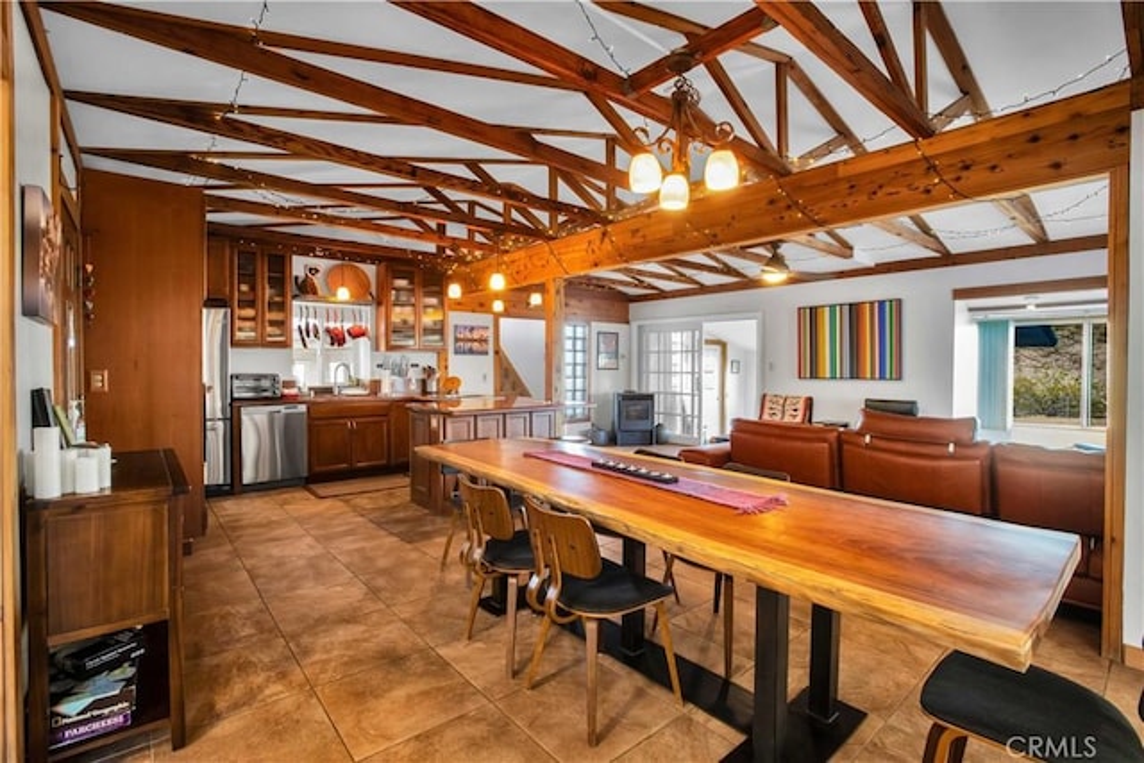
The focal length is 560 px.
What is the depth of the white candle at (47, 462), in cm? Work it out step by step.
Opposite edges: (46, 426), (47, 499)
True span ≈ 23.0 cm
Span in the image = √((47 − 46)² + (499 − 426)²) = 73 px
Depth = focal length × true span ÷ span in the image = 560 × 23.0 ÷ 73 = 176.4 cm
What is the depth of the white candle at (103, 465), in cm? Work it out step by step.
Opposite edges: (103, 444), (106, 491)
True span ≈ 16.2 cm
Span in the image = √((106 − 103)² + (491 − 444)²) = 47 px
Depth = focal length × true span ÷ span in the image = 560 × 16.2 ÷ 47 = 193.0 cm
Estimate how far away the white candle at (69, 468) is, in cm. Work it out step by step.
Opposite edges: (68, 448), (68, 494)
True span ≈ 15.3 cm
Span in the image = 494 − 448 = 46 px
Depth = focal length × true span ÷ span in the image = 560 × 15.3 ÷ 46 = 186.3 cm
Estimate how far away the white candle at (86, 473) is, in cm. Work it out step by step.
Opposite edges: (87, 456), (86, 494)
True span ≈ 12.8 cm
Span in the image = √((87 − 86)² + (494 − 456)²) = 38 px
Depth = focal length × true span ÷ span in the image = 560 × 12.8 ÷ 38 = 188.6 cm
